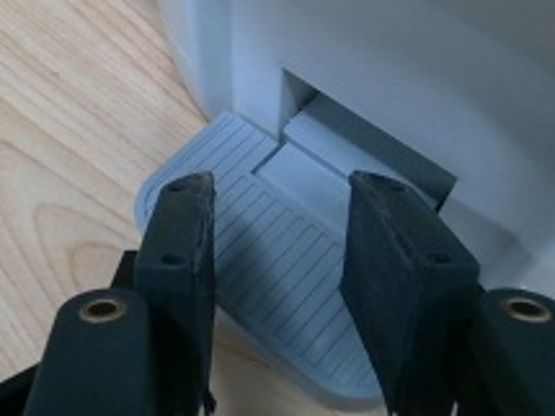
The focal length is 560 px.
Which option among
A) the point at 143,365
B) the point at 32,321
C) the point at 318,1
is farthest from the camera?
the point at 32,321

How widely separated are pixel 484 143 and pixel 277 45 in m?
0.042

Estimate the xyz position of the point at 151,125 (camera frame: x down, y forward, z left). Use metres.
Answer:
(-0.022, 0.145, 0.033)

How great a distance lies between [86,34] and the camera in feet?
0.533

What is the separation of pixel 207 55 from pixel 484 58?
0.064 m

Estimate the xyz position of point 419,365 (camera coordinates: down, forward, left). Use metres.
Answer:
(0.020, 0.075, -0.018)

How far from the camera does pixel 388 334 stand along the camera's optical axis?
0.079 metres

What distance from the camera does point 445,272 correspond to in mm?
70

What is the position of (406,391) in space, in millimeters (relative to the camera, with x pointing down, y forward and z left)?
(24, 76, -17)

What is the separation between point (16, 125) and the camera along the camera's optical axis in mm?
142

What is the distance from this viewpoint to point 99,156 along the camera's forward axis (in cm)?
13.8

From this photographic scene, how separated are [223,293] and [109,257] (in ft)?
0.096

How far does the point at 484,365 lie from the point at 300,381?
5.0 centimetres

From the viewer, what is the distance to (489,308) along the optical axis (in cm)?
7.0

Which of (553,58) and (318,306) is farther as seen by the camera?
(318,306)

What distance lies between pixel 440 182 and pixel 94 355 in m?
0.066

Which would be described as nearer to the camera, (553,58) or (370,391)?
(553,58)

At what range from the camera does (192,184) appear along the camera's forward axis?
0.095 meters

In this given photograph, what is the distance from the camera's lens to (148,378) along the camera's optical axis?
59 mm

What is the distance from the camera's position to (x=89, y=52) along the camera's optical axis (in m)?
0.159

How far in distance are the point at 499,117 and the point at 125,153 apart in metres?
0.091

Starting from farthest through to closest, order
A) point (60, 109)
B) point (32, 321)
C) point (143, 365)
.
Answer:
point (60, 109)
point (32, 321)
point (143, 365)

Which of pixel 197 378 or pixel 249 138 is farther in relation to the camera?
pixel 249 138
